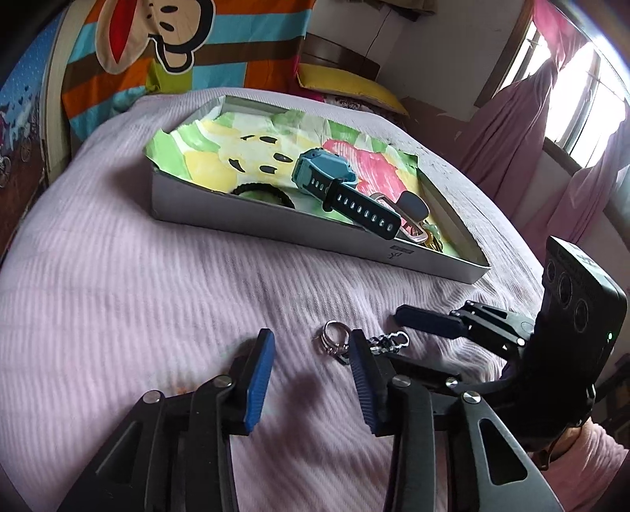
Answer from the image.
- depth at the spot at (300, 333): 13.0 cm.
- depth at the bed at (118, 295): 8.2 cm.
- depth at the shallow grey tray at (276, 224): 14.5 cm.
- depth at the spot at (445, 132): 101.6 cm.
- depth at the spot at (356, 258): 18.5 cm.
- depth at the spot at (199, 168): 16.8 cm.
